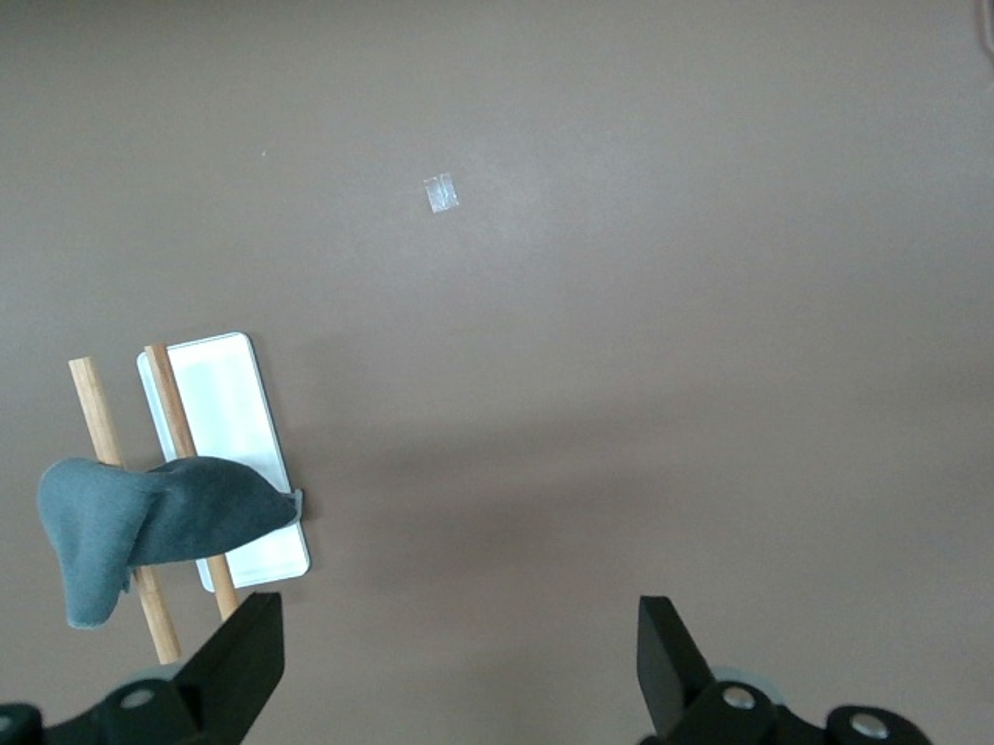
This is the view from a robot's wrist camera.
1. Along the gripper's pointing direction, how far is the fingertip plane from the cloth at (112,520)?
23.9 centimeters
2. Give the horizontal offset in the image from the fingertips to the cloth.
25.6 centimeters to the left
